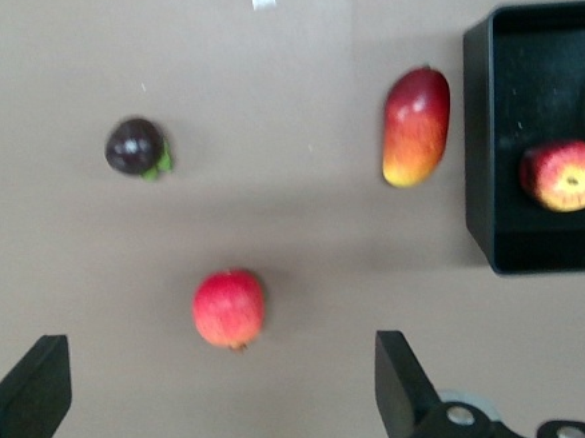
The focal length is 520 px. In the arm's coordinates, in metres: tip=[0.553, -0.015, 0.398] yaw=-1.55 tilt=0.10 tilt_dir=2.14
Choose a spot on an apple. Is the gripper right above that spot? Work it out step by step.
Apple: pixel (561, 178)
Spot straight below the gripper: (281, 153)
Gap right in the image ≈ 0.271 m
Gap up in the image ≈ -0.018 m
Image right, in the arm's axes = (cos(yaw), sin(yaw)) = (cos(-1.55), sin(-1.55)) = (0.021, -1.000)
Image up, in the arm's axes = (-sin(yaw), cos(yaw)) = (1.000, 0.021)
Move = gap right × image right + gap up × image up = 0.271 × (0.021, -1.000) + (-0.018) × (1.000, 0.021) = (-0.012, -0.271) m
Target = tip + move = (0.553, -0.015) + (-0.012, -0.271) = (0.541, -0.286) m
Distance to move = √((-0.012)² + (-0.271)²) = 0.271 m
Lined up (within 0.02 m)? 0.271 ≥ 0.02, so no
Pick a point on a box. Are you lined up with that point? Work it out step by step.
Box: pixel (478, 143)
Spot straight below the gripper: (281, 153)
Gap right in the image ≈ 0.191 m
Gap up in the image ≈ 0.016 m
Image right, in the arm's axes = (cos(yaw), sin(yaw)) = (cos(-1.55), sin(-1.55)) = (0.021, -1.000)
Image up, in the arm's axes = (-sin(yaw), cos(yaw)) = (1.000, 0.021)
Move = gap right × image right + gap up × image up = 0.191 × (0.021, -1.000) + 0.016 × (1.000, 0.021) = (0.020, -0.191) m
Target = tip + move = (0.553, -0.015) + (0.020, -0.191) = (0.573, -0.206) m
Distance to move = √(0.020² + (-0.191)²) = 0.192 m
Lined up (within 0.02 m)? 0.192 ≥ 0.02, so no
